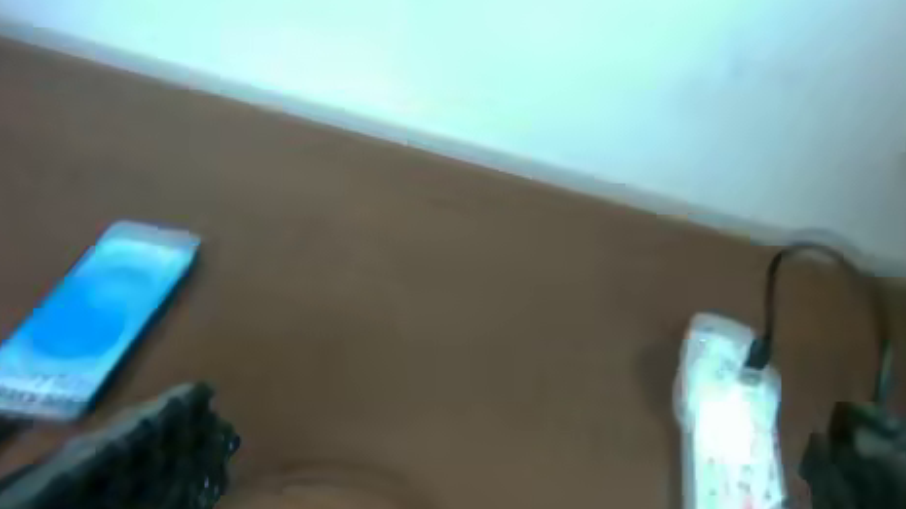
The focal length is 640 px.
[request] Let me know the depth of the phone at pixel (39, 379).
[1] 19.1 centimetres
[2] 9.2 centimetres
[3] 39.3 centimetres
[reply] [3]
